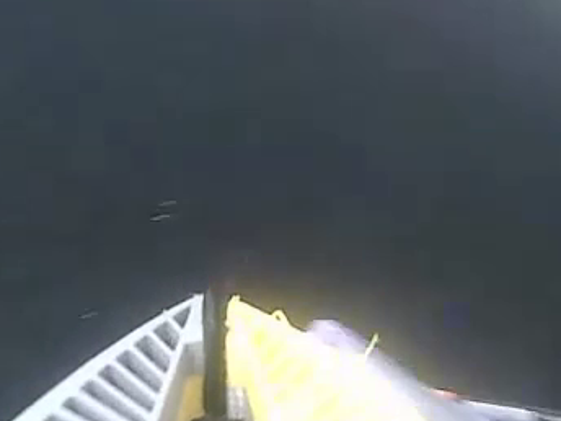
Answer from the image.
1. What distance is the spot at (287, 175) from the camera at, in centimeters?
39.1 cm
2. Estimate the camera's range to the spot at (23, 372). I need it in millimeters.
301 mm
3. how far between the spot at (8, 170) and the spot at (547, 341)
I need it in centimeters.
27.3 cm
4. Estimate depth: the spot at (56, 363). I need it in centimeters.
30.5 cm
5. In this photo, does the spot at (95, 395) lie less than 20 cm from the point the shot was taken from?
Yes
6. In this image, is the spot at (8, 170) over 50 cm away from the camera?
No
